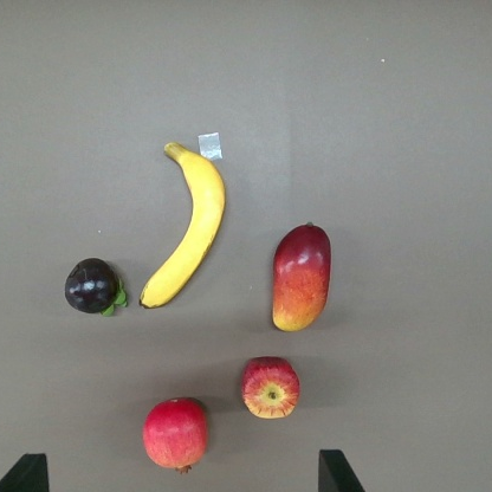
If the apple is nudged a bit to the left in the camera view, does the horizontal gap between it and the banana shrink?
Yes.
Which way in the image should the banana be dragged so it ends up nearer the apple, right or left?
Right.
